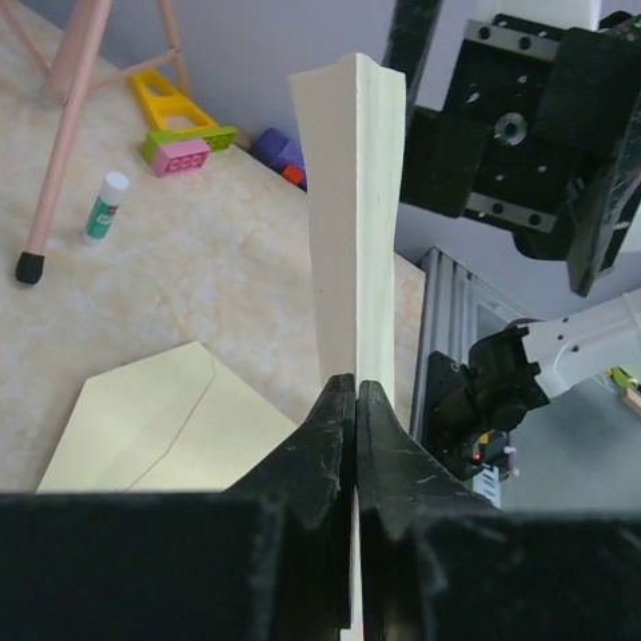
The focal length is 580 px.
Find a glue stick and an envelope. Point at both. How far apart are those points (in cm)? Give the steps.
Glue stick: pixel (114, 187), depth ≈ 49.2 cm
Envelope: pixel (172, 428), depth ≈ 49.0 cm
Offset in the image plane ≈ 21.1 cm
Depth offset = 49.2 − 49.0 = 0.2 cm
Straight-line distance = √(offset in the image plane² + depth offset²) = √(21.1² + 0.2²) = 21.1 cm
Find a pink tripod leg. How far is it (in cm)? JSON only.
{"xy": [31, 261], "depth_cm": 47.3}
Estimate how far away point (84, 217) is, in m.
0.557
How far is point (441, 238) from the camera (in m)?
0.896
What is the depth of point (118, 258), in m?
0.554
